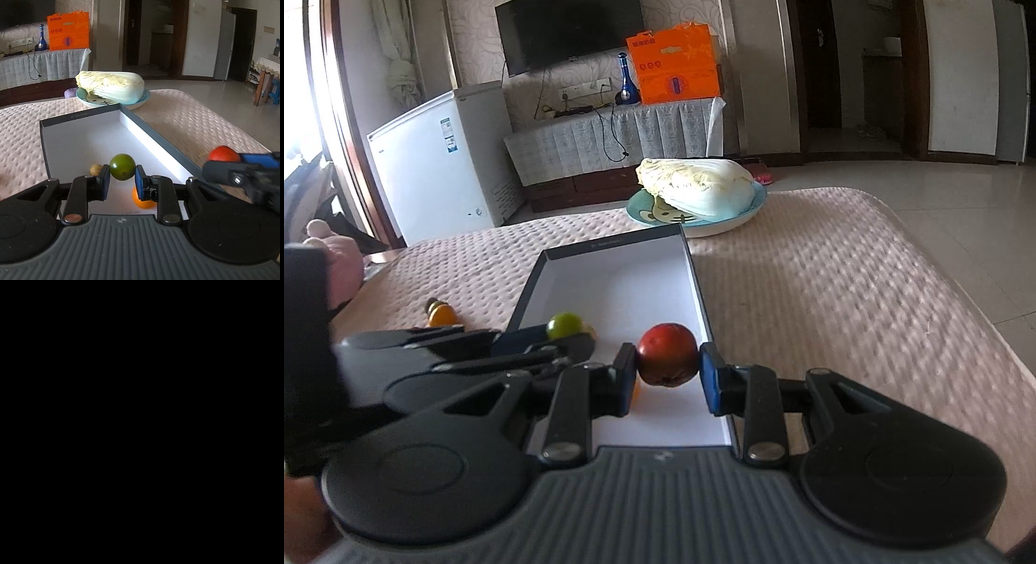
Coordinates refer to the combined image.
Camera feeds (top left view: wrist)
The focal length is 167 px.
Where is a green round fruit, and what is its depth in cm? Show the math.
Pixel: (122, 169)
Edge pixels: (122, 153), (122, 180)
Size in the image = 180 - 153 = 27 px
True size ≈ 2.5 cm
Distance from the camera = focal length * true size / size in the image = 167 * 2.5 / 27 = 15.5 cm
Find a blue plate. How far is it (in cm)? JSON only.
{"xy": [134, 105], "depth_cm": 40.6}
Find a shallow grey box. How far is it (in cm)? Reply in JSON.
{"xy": [87, 117], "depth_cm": 33.0}
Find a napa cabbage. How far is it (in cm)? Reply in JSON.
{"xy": [110, 86], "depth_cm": 41.3}
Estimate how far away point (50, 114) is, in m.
0.39
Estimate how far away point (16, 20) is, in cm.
130.3
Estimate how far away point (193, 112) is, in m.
0.43
